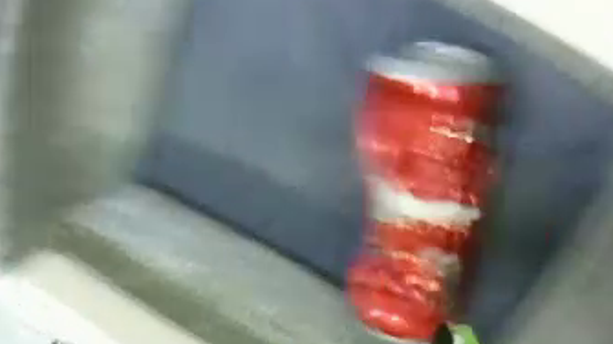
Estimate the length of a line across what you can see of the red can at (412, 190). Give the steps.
True span ≈ 5.2 cm
Endpoints: (367, 187), (486, 196)
Apparent span = √((486 − 367)² + (196 − 187)²) = 119 px
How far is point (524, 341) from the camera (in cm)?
31.5
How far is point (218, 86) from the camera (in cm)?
33.4
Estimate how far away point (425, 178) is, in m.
0.27
